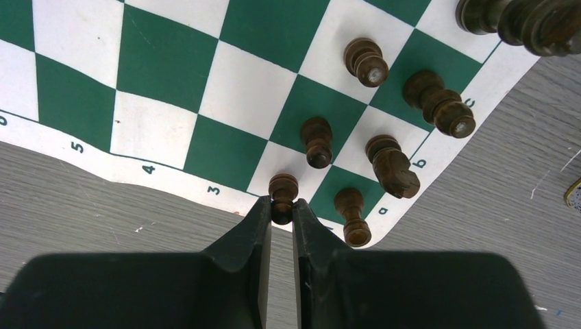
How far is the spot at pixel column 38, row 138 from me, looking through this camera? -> 0.153 m.
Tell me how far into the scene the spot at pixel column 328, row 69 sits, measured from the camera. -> 0.132 m.
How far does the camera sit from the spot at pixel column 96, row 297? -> 0.031 m.
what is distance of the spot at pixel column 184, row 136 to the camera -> 0.151 m.
